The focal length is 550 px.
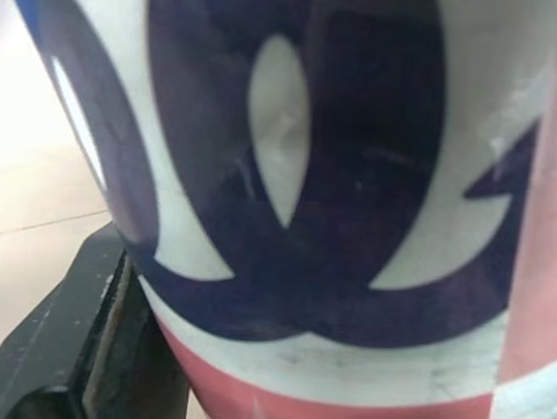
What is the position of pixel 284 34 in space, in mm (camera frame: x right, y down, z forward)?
(0, -13, 39)

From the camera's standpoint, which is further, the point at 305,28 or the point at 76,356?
the point at 76,356

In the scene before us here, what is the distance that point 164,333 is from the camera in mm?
66

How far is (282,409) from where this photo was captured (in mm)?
57

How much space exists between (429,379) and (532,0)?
0.035m

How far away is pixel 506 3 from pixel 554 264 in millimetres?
26

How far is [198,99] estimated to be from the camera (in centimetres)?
4.4

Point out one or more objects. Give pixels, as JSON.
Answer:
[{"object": "held tube", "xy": [324, 141]}]

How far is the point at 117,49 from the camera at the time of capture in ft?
0.145

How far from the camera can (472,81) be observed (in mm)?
39

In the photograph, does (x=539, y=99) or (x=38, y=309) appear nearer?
(x=539, y=99)

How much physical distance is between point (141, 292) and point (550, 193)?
4.7cm

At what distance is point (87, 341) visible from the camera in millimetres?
60

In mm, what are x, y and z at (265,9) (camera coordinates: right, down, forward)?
(-1, -14, 38)

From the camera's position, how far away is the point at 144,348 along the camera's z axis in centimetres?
6.6

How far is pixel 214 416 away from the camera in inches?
2.62

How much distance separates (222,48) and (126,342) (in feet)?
0.123
